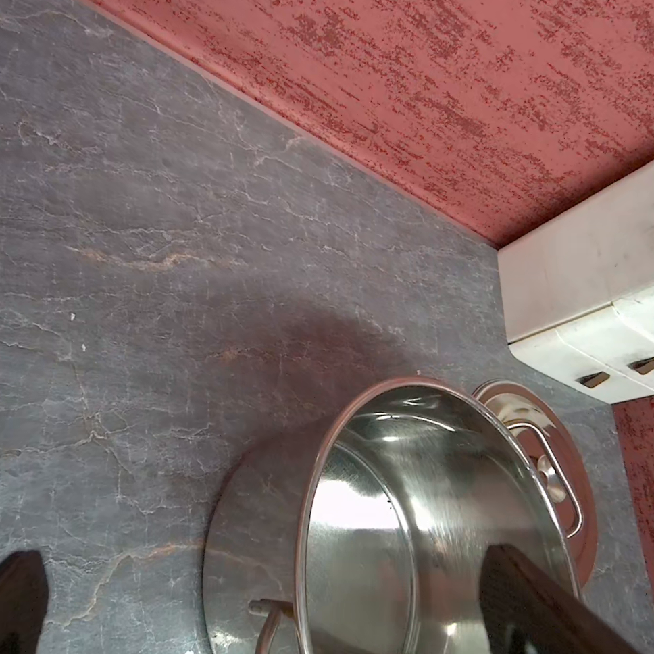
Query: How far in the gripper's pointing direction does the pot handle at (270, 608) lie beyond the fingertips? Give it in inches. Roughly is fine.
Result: 4 inches
